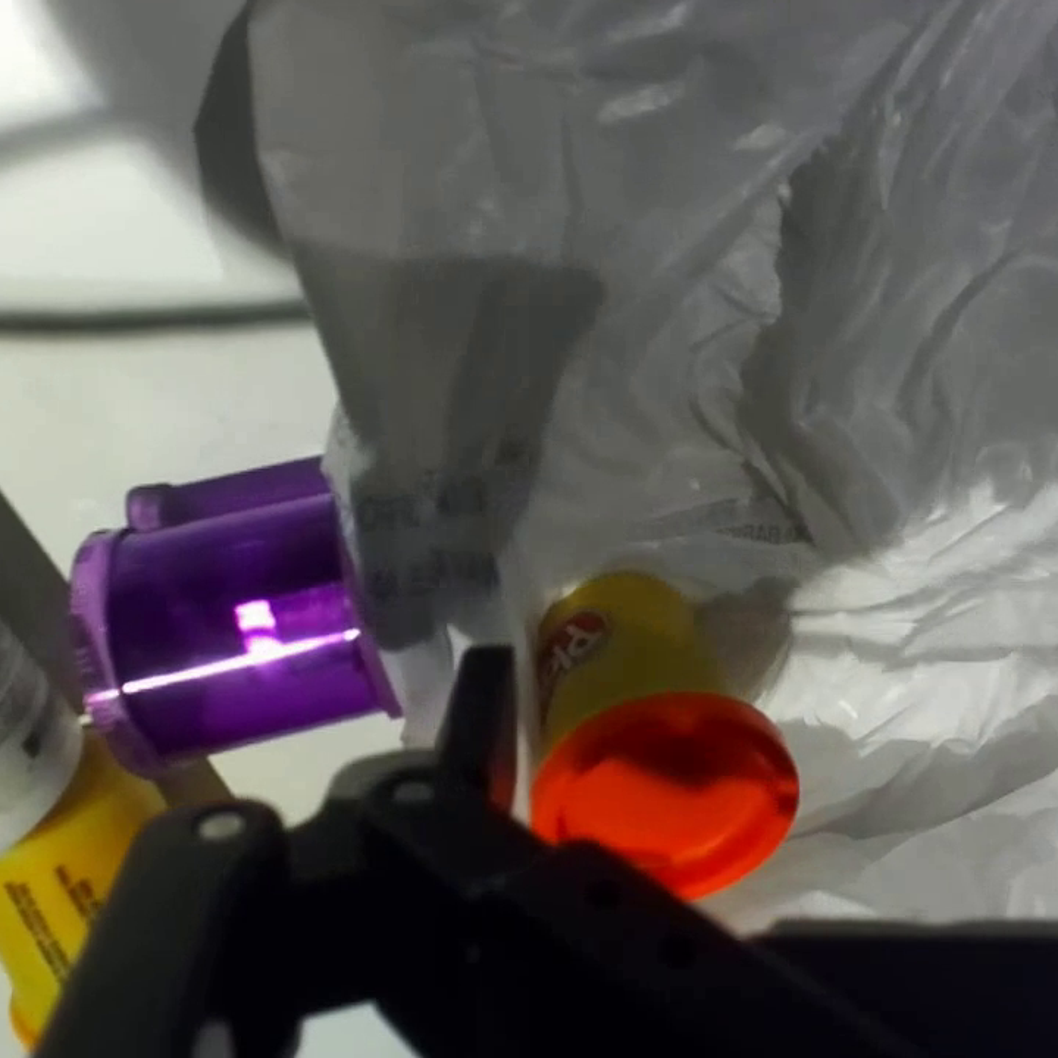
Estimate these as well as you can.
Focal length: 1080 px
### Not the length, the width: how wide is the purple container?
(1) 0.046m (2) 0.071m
(1)

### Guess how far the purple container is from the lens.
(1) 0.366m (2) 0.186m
(2)

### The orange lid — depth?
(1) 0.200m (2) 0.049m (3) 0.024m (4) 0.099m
(1)

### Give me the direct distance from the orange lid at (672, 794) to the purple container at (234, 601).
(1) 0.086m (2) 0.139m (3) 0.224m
(1)

